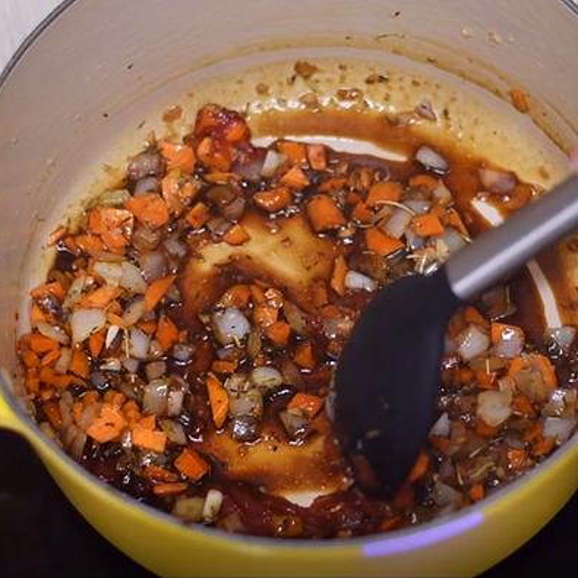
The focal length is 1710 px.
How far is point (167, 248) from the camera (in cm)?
71.2
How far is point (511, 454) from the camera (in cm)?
64.0
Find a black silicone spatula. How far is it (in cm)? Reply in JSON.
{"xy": [422, 319], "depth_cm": 59.6}
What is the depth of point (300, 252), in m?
0.709
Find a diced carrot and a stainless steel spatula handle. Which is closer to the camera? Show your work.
Diced carrot: at (217, 400), depth ≈ 66.1 cm
Stainless steel spatula handle: at (548, 224), depth ≈ 55.5 cm
Comparison: 55.5 < 66.1
Closer to the camera: stainless steel spatula handle
